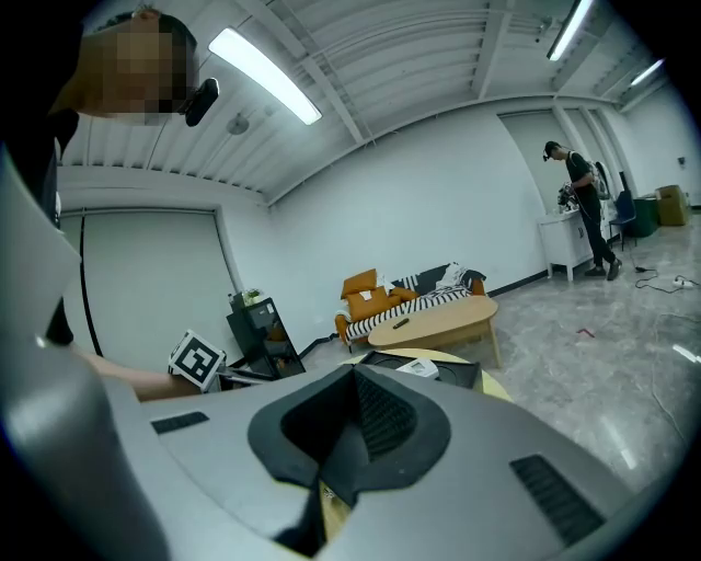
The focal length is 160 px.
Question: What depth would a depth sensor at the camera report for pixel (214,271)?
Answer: Around 1.76 m.

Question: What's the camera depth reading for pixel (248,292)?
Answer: Around 1.57 m.

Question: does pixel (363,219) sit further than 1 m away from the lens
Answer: Yep.

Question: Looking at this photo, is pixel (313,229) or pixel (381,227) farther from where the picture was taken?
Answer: Pixel (313,229).

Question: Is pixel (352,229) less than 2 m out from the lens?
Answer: Nope.

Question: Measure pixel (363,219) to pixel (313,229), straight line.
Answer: Around 0.84 m.

